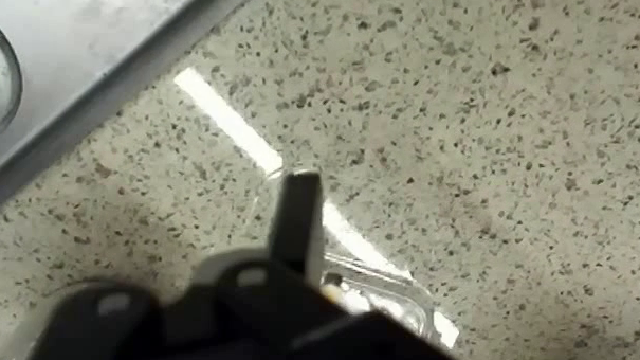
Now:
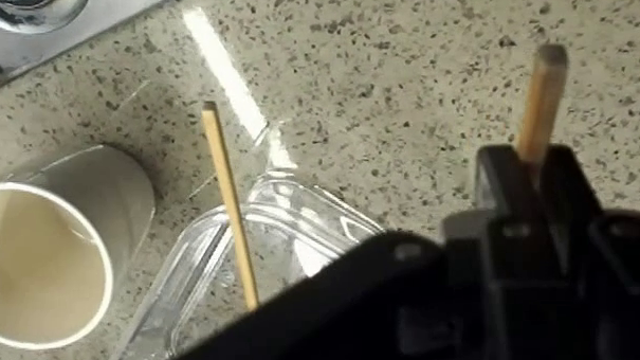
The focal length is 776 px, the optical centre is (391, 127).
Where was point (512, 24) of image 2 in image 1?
[501, 49]
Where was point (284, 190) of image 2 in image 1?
hidden
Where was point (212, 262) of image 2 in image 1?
out of view
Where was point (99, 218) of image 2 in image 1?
out of view
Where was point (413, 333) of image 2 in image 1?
on the gripper
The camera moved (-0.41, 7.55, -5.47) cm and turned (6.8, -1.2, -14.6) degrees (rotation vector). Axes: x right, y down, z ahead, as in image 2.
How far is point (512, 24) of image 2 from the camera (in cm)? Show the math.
Match in image 1: (501, 49)
Lens distortion: small
With the camera's turn undone = (501, 49) rotated by (-6.8, 1.2, 14.6) degrees = (522, 173)
Disparity in y = 173 - 24 = 149 px
Pixels from centre = 173 - 127 = 46 px
Depth = (focal length * move down - pixels from centre * move ahead) / disparity = (776 * 7.55 - 46 * (-5.47)) / 149 = (5858.8 - (-251.62)) / 149 = 6110.42 / 149 = 41.0 cm
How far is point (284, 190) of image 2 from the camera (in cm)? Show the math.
Match in image 1: hidden, so can't triangulate
Depth by eye ~ 44.9 cm
